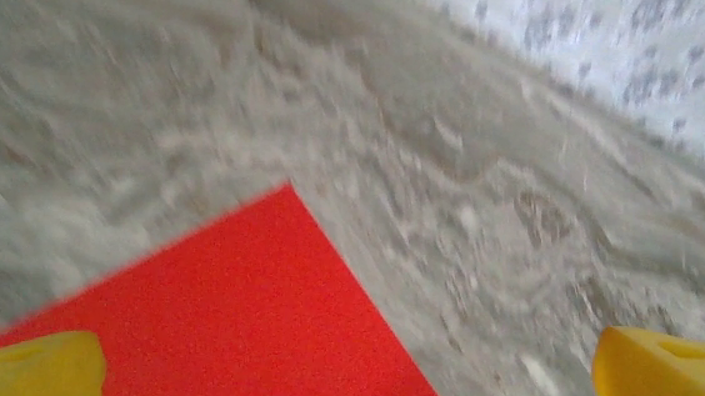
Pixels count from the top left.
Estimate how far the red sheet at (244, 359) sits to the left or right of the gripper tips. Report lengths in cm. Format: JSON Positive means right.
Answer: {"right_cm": -5.1}
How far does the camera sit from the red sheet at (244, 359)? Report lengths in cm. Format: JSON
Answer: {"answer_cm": 25.3}
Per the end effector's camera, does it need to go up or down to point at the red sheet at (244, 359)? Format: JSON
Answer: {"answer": "down"}
